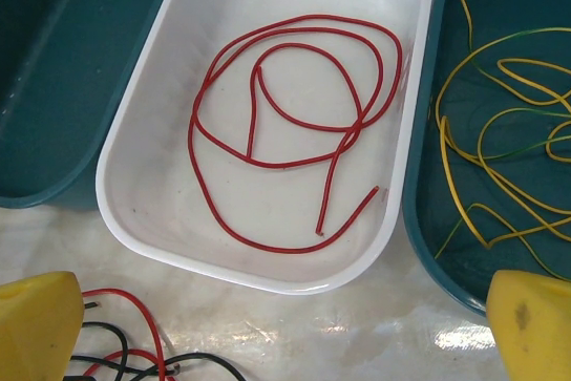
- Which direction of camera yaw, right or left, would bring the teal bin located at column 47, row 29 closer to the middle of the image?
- Left
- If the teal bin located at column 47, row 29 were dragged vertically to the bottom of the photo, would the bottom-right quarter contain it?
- No
